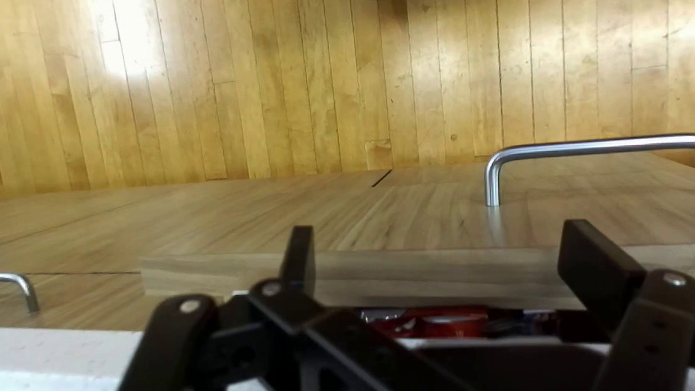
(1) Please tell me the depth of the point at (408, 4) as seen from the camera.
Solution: 36.0 inches
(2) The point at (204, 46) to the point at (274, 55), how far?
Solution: 6.8 inches
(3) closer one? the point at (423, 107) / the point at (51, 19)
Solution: The point at (423, 107)
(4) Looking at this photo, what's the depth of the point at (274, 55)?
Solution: 39.5 inches
